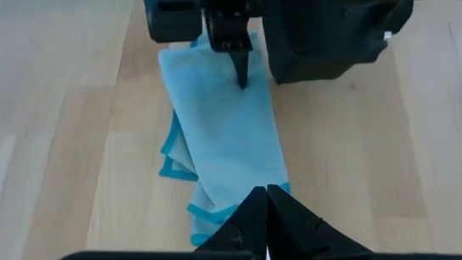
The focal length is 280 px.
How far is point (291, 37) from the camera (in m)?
0.16
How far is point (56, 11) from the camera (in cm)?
29.4
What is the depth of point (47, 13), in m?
0.29
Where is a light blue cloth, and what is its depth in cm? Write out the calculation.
Pixel: (222, 148)
Edge pixels: (162, 149), (274, 125)
Apparent size = sqrt((274 - 162)^2 + (149 - 125)^2) = 115 px
Actual size ≈ 10.3 cm
Depth = focal length * actual size / apparent size = 280 * 10.3 / 115 = 25.1 cm
